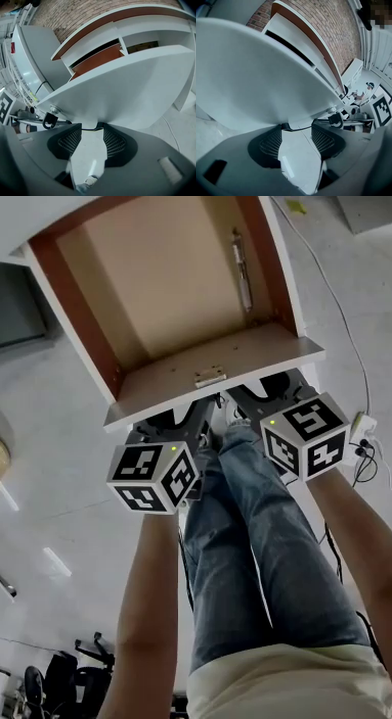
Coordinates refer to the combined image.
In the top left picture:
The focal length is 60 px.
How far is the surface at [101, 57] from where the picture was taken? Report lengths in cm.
25.0 cm

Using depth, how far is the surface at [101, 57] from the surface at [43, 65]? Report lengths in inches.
21.5 in

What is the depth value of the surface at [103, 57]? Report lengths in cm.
24.7 cm

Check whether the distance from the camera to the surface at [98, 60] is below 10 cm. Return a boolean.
False

